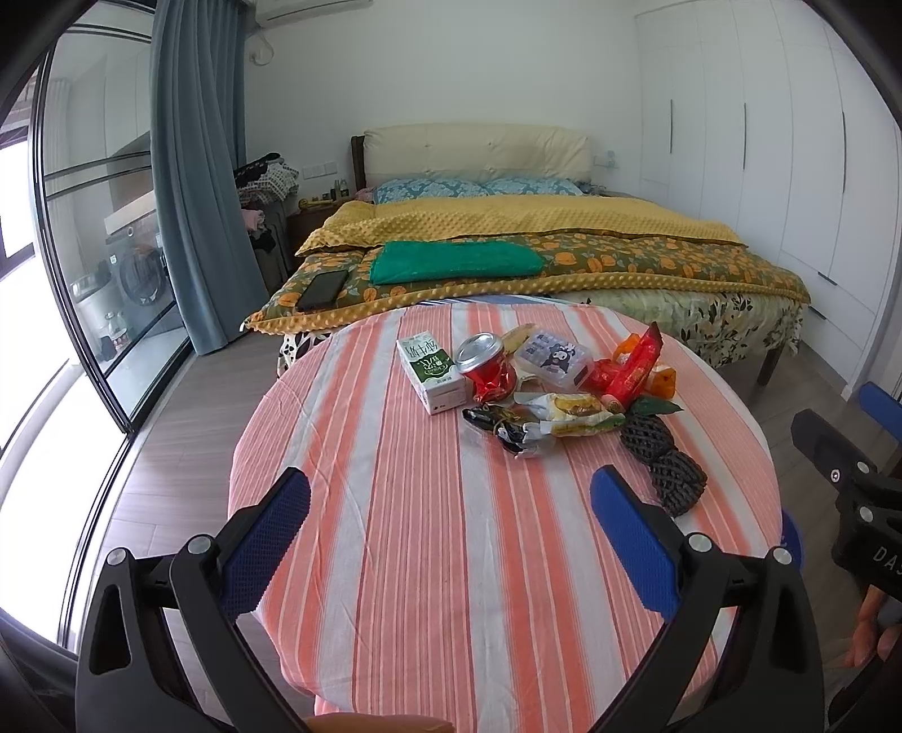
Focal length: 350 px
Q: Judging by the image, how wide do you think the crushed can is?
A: about 1.9 inches
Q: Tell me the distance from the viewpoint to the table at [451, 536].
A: about 10.6 inches
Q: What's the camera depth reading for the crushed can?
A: about 14.1 inches
